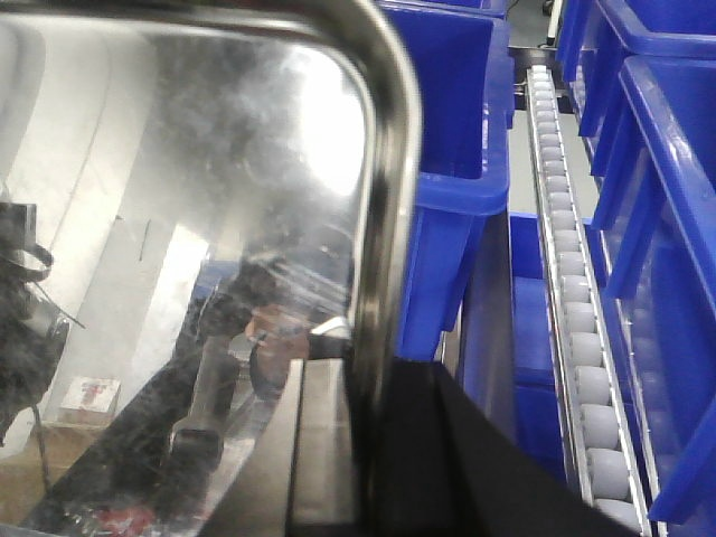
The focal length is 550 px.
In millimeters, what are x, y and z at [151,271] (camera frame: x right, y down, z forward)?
(-58, 6, 158)

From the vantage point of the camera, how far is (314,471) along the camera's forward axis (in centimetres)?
8.5

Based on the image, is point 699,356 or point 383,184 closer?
point 383,184

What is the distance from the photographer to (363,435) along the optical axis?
0.101 metres

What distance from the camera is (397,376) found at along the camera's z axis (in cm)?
11.0

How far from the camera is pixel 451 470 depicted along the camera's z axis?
8.3 centimetres

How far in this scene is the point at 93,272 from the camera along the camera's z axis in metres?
0.169

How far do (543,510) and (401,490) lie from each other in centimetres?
1.9

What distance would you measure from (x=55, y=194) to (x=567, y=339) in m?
0.405

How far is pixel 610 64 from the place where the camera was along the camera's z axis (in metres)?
0.552

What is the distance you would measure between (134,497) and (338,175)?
109 mm

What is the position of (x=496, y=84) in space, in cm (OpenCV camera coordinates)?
(10.5, -12.7, 42.3)

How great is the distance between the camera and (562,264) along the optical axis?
0.540 metres

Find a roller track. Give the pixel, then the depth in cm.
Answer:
(576, 335), 46.7 cm

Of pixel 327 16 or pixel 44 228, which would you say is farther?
pixel 44 228

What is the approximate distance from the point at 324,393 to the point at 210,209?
6.7 centimetres

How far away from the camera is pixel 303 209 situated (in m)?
0.142

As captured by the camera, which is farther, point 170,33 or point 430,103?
point 430,103
